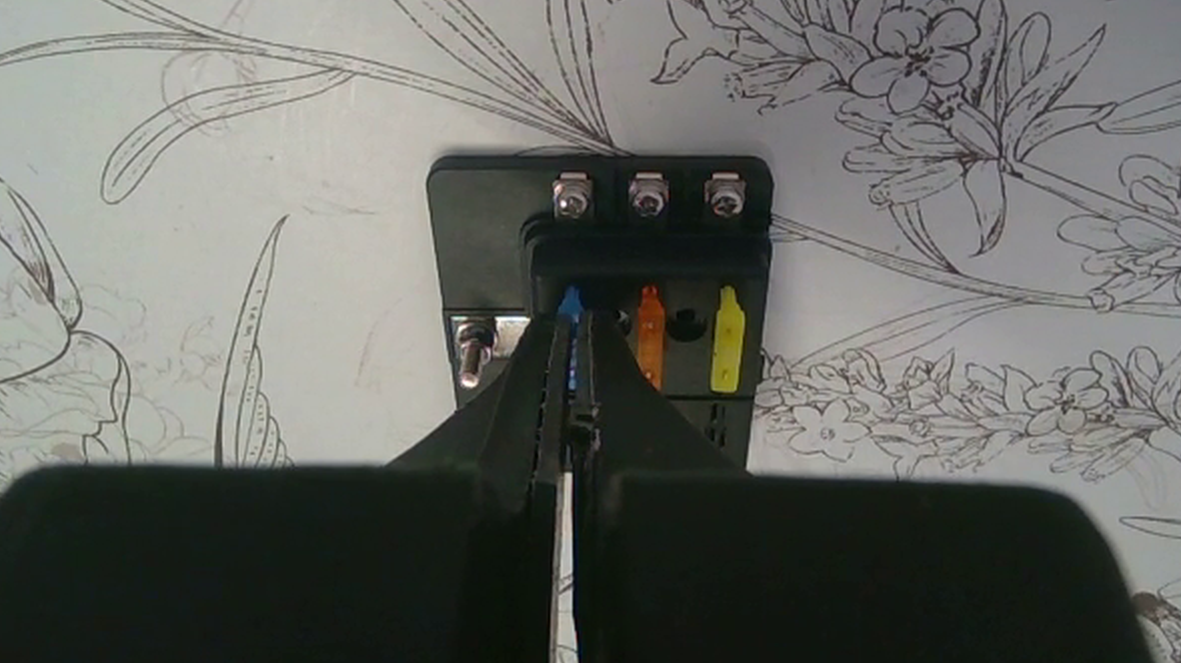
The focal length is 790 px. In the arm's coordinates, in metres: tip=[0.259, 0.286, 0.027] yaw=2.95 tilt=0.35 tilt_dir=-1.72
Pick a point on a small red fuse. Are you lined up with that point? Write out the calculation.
Small red fuse: at (651, 309)
Going straight down, the gripper lands at: (554, 290)
Error right in the image: about 0.020 m
Error up in the image: about -0.003 m
Image right, in the arm's axes = (cos(yaw), sin(yaw)) = (cos(2.95), sin(2.95)) = (-0.982, 0.190)
Image up, in the arm's axes = (-sin(yaw), cos(yaw)) = (-0.190, -0.982)
Move = error right * image right + error up * image up = 0.020 * (-0.982, 0.190) + (-0.003) * (-0.190, -0.982) = (-0.019, 0.007) m
Goal = tip + move = (0.259, 0.286) + (-0.019, 0.007) = (0.240, 0.293) m
Distance to move = sqrt((-0.019)^2 + 0.007^2) = 0.02025 m
Lined up (within 0.02 m)? 0.02025 >= 0.02, so no
